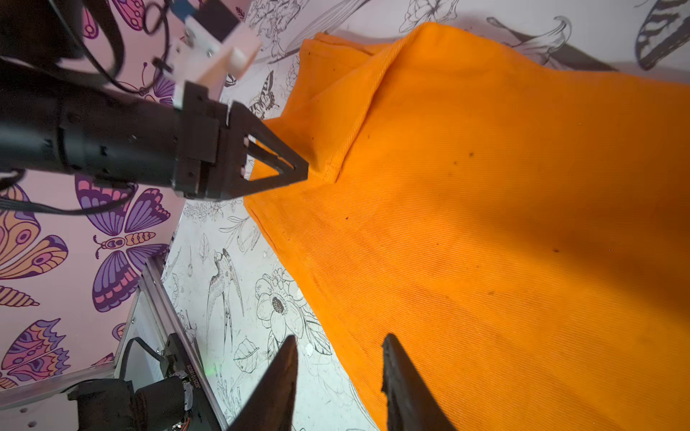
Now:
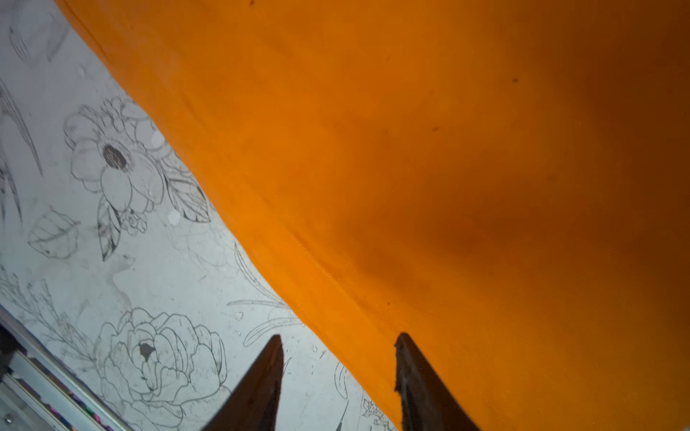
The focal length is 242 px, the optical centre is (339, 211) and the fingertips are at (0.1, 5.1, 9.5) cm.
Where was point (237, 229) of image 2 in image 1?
[348, 369]
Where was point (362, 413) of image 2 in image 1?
out of view
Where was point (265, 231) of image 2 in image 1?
[366, 374]
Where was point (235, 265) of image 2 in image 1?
[350, 394]
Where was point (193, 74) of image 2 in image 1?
[319, 261]
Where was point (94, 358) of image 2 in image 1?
out of view
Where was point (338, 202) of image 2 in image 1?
[421, 355]
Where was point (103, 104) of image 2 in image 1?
[273, 272]
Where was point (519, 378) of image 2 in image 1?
out of view
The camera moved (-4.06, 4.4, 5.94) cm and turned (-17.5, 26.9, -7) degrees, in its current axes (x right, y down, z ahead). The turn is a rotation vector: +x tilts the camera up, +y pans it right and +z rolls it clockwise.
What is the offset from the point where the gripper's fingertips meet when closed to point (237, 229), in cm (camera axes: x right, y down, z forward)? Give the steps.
Match in image 1: (348, 369)
Lens distortion: small, but non-square pixels can throw off triangulation
Depth by eye ≈ 17.0 cm
Right of the camera = (x - centre x) * depth / focal length = (237 - 339) * 17.0 / 242 = -7.2 cm
Down from the camera = (y - centre y) * depth / focal length = (229 - 211) * 17.0 / 242 = 1.3 cm
From the fingertips = (right, down, depth) - fingertips = (-7.2, 1.3, 17.0) - (0.1, 5.1, 9.5) = (-7.3, -3.8, 7.5) cm
Between the fingers? no
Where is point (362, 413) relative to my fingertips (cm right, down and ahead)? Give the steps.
Match in image 1: out of view, so can't triangulate
Depth by eye ≈ 18.5 cm
Right of the camera ≈ 1.7 cm
Down from the camera ≈ 14.4 cm
From the fingertips = (right, down, depth) - fingertips = (1.7, 14.4, 18.5) - (0.1, 5.1, 9.5) = (1.6, 9.3, 9.0) cm
Between the fingers? no
